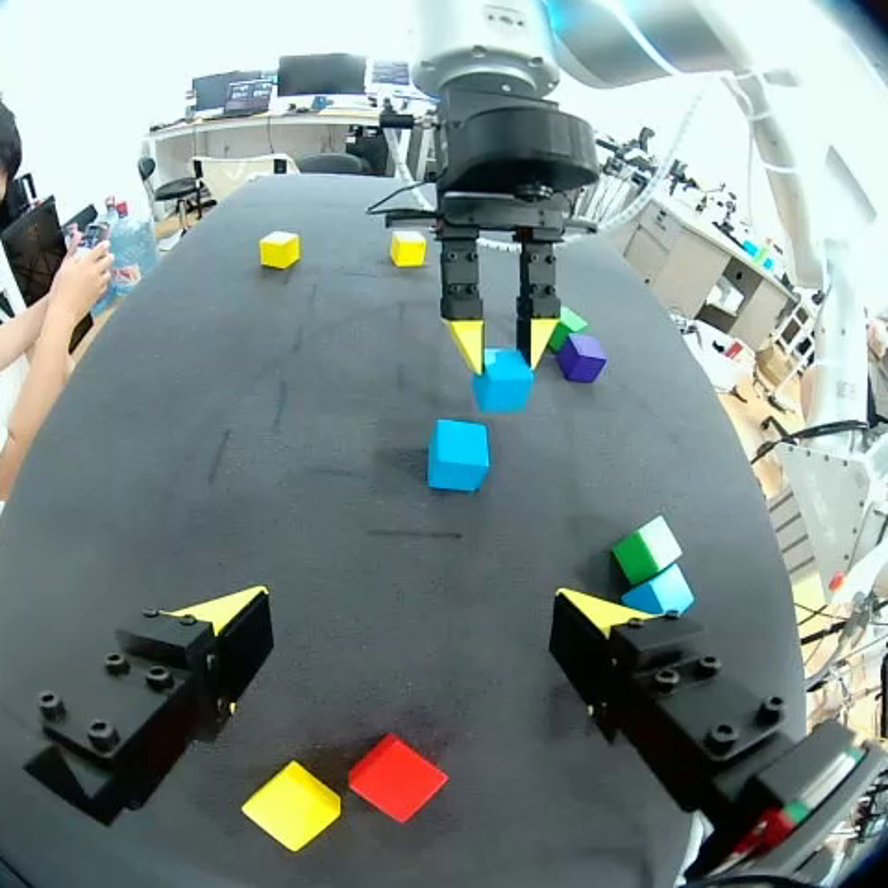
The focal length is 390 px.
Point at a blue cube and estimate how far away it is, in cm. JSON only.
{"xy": [459, 448], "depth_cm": 22.2}
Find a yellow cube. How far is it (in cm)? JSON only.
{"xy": [278, 248], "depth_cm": 34.3}
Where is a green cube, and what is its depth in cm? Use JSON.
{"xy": [648, 550], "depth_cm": 20.1}
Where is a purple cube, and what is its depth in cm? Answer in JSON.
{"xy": [583, 359], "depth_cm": 29.8}
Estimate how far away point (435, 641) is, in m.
0.186
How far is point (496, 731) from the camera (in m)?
0.159
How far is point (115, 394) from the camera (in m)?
0.242
